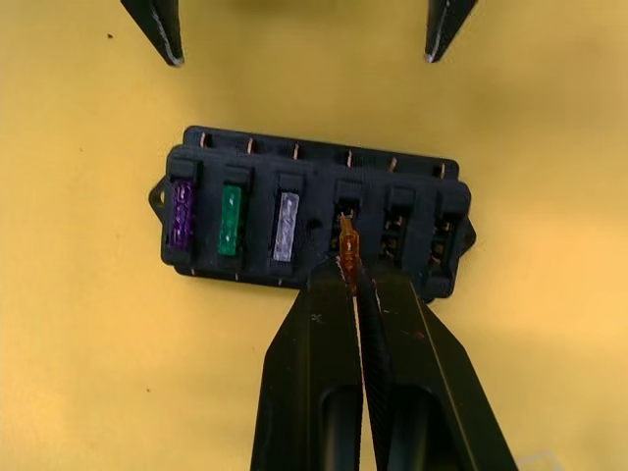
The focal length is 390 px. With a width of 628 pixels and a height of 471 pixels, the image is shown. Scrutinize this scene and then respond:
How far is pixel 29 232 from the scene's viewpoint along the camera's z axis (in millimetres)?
132

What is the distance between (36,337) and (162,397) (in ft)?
0.166

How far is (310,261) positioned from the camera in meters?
0.114

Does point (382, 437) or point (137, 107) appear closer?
point (382, 437)

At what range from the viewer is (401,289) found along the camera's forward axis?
0.243ft

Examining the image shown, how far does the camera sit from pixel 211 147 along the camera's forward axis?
11.9 cm

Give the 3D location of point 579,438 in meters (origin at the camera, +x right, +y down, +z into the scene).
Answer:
(0.101, 0.076, 0.145)

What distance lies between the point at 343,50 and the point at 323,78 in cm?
1.1

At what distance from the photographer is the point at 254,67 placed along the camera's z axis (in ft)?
0.411

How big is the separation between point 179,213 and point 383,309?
0.222ft

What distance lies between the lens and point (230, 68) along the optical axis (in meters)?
0.125

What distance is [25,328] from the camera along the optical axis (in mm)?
138

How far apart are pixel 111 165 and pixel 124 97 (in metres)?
0.023

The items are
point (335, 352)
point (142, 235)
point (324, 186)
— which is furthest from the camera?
point (142, 235)

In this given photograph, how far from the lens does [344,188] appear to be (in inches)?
4.26

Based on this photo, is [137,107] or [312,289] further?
[137,107]

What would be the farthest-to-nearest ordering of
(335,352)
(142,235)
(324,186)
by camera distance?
(142,235) → (324,186) → (335,352)

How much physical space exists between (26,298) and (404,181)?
0.136 metres

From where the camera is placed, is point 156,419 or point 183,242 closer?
point 183,242

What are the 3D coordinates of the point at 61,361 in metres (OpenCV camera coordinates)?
(-0.093, 0.045, 0.140)

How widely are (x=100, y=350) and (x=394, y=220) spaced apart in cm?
11.5

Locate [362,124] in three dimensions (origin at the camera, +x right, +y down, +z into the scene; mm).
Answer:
(17, -39, 131)

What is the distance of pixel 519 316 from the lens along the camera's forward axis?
138 millimetres
